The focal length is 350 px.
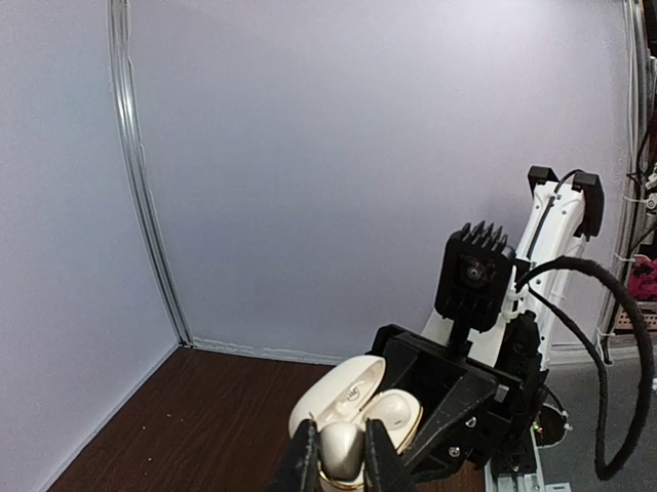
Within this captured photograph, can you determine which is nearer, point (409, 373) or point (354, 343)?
point (409, 373)

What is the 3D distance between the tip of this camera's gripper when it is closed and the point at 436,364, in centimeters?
10.4

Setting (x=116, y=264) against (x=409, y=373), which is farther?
(x=116, y=264)

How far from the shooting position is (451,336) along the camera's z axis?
0.648 ft

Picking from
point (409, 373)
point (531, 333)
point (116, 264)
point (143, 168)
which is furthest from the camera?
point (143, 168)

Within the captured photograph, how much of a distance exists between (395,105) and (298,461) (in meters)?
0.567

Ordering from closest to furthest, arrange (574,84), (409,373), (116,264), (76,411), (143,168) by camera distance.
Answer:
1. (409,373)
2. (574,84)
3. (76,411)
4. (116,264)
5. (143,168)

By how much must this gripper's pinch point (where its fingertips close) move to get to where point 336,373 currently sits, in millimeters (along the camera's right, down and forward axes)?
(-2, -7, 39)

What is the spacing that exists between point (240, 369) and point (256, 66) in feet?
2.044

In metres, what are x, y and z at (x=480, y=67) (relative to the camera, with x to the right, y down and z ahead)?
(0.235, -0.311, 0.476)

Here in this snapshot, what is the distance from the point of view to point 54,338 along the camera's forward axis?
0.489 m

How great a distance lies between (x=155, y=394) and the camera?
63.9 cm

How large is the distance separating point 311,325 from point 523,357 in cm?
52.5

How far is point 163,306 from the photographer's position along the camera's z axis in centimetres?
80.6

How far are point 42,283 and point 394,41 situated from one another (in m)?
0.756

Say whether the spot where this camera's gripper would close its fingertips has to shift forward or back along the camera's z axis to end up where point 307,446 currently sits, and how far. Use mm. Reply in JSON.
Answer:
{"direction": "back", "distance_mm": 17}

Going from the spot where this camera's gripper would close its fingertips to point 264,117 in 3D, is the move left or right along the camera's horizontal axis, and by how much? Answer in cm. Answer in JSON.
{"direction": "left", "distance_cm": 13.7}

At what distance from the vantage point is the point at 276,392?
0.634m

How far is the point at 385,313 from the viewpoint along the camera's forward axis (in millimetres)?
688

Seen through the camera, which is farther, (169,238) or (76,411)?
(169,238)

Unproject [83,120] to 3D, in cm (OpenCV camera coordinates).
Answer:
(-52.9, -28.4, 54.8)

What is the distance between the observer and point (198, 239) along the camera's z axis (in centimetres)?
73.8

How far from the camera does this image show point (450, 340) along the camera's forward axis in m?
0.199

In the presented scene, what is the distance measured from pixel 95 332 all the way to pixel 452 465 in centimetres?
71.6

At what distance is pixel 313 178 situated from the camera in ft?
2.041

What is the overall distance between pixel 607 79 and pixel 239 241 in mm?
783

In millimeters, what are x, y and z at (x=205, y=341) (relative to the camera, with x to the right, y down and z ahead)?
(-341, 221, 834)
